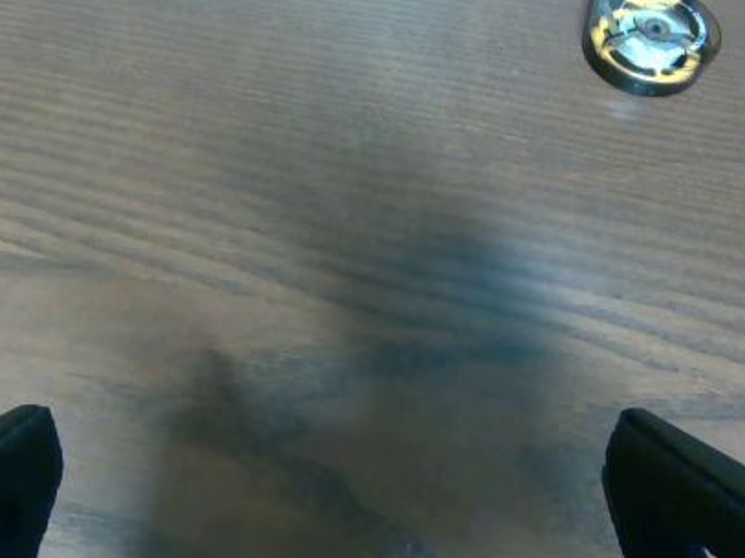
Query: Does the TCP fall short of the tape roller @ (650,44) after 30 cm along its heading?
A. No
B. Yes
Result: A
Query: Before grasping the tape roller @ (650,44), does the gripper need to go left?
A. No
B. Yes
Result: A
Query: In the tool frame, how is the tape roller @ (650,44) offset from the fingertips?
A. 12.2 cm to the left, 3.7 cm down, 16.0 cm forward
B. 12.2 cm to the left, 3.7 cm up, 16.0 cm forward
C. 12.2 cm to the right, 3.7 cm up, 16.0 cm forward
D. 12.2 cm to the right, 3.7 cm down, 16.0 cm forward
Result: C
